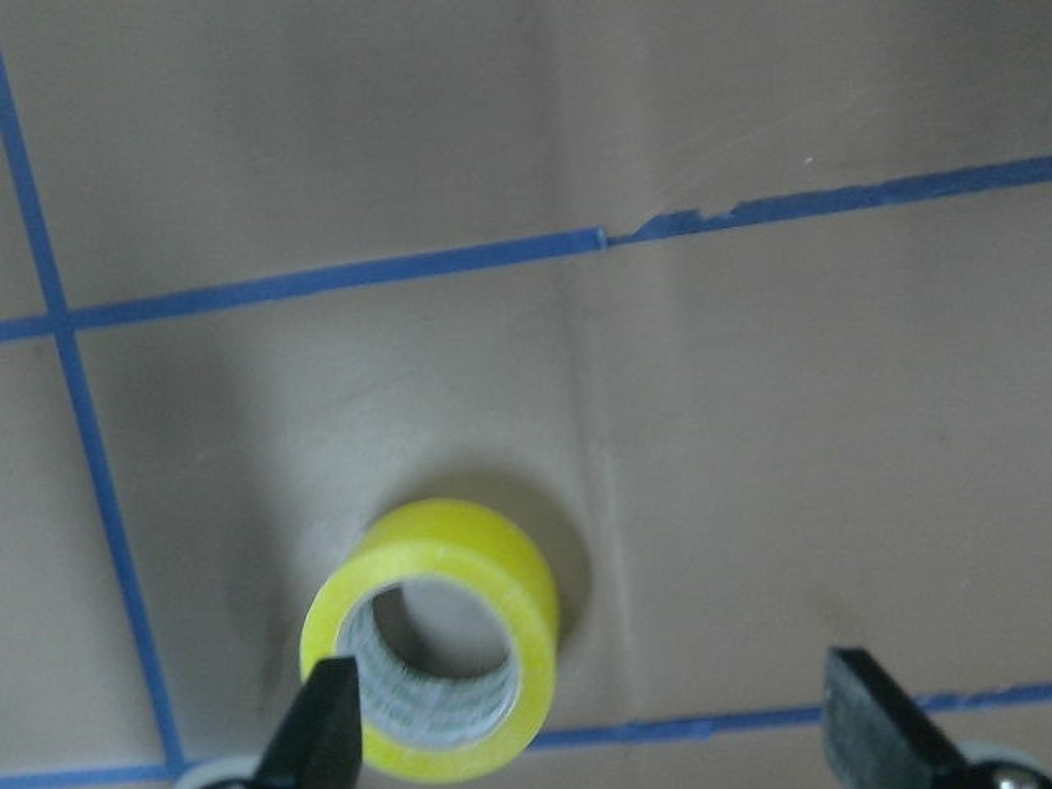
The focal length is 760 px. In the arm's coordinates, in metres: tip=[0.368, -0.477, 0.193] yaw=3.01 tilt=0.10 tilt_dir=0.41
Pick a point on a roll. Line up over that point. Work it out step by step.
Roll: pixel (436, 641)
Where the gripper would land: (594, 461)
Offset right in the picture ~ -0.078 m
Offset up in the picture ~ -0.093 m
Picture right, in the arm's axes = (cos(yaw), sin(yaw)) = (cos(3.01), sin(3.01)) = (-0.991, 0.131)
Picture up, in the arm's axes = (-sin(yaw), cos(yaw)) = (-0.131, -0.991)
Move = offset right * picture right + offset up * picture up = -0.078 * (-0.991, 0.131) + (-0.093) * (-0.131, -0.991) = (0.089, 0.082) m
New position = tip + move = (0.368, -0.477) + (0.089, 0.082) = (0.457, -0.395) m
Distance to move = sqrt(0.089**2 + 0.082**2) = 0.121 m
Already lined up (within 0.02 m)? 0.121 >= 0.02, so no
